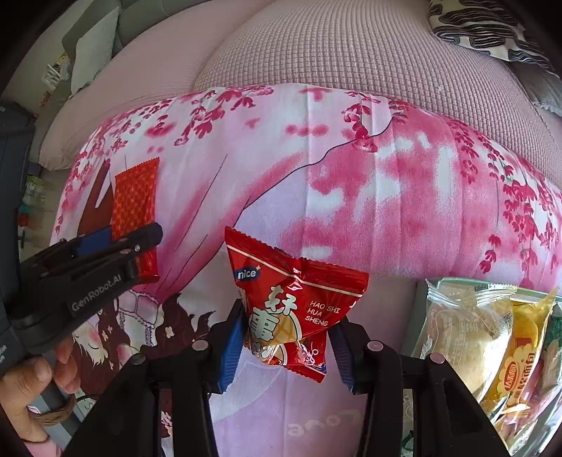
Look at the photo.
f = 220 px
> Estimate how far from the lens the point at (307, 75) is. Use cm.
16.8 cm.
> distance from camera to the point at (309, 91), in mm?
155 mm.
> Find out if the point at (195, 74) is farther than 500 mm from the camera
No.
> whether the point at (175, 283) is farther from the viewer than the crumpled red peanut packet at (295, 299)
Yes.
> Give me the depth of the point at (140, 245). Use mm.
130 mm.
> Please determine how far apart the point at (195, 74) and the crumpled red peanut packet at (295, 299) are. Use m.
0.374 m.
